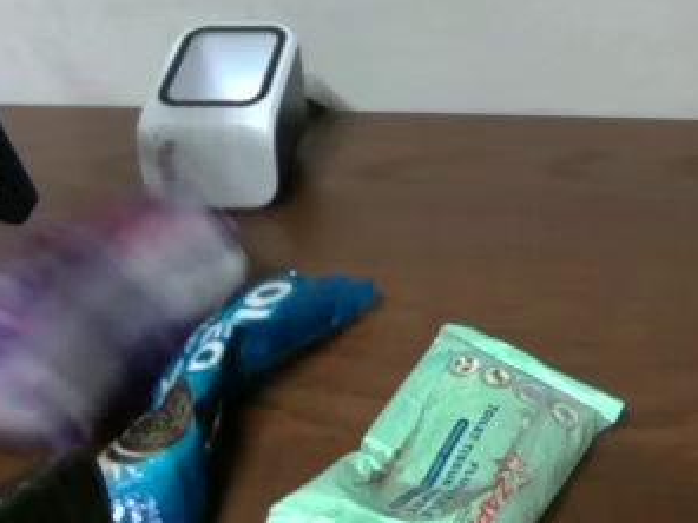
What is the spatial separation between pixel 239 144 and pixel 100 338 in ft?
0.615

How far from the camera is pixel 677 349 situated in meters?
0.351

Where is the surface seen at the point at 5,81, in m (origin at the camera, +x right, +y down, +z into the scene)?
(-0.288, -0.155, 0.702)

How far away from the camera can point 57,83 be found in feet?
2.264

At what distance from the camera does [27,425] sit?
0.995 feet

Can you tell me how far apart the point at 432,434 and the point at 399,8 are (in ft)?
1.266

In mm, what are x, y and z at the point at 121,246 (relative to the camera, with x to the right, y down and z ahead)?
(-100, -7, 367)

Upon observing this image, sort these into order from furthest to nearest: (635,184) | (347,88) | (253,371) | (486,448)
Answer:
(347,88), (635,184), (253,371), (486,448)

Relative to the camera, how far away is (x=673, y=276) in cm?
39.9

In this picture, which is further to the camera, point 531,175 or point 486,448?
point 531,175

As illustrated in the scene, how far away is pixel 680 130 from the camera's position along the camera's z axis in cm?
54.6

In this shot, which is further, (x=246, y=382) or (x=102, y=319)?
(x=246, y=382)

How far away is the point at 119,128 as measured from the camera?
0.643m

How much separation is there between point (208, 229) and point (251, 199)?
0.384ft

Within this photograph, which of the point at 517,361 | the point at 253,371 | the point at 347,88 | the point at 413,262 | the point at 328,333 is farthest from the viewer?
the point at 347,88

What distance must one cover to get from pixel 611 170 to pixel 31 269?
354 mm

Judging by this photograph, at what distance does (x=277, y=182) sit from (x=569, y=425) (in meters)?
0.264

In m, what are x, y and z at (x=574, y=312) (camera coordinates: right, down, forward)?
(0.117, 0.026, 0.385)

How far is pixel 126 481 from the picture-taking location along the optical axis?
0.285 metres

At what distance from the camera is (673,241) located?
0.425 metres

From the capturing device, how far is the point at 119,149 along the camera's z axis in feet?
1.993

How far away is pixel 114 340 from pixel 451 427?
0.142 meters

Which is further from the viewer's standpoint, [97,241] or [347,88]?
[347,88]
